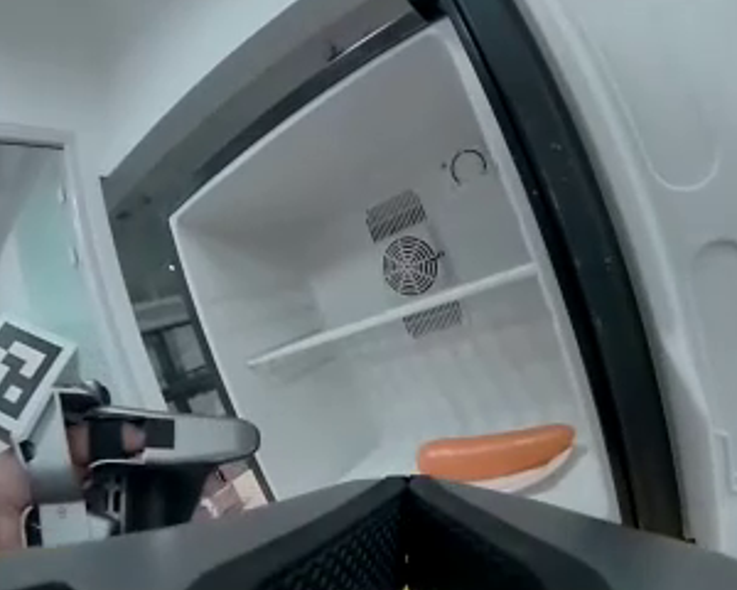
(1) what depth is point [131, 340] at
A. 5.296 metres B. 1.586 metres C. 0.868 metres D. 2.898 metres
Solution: B.
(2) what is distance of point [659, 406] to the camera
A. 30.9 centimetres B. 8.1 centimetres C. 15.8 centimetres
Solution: C.
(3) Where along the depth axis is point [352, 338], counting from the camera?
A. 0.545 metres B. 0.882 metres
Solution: A.
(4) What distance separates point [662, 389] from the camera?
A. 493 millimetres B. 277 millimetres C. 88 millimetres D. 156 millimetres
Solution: D.
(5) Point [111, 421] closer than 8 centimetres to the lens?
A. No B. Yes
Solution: A.
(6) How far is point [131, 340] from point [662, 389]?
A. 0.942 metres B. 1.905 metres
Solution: B.
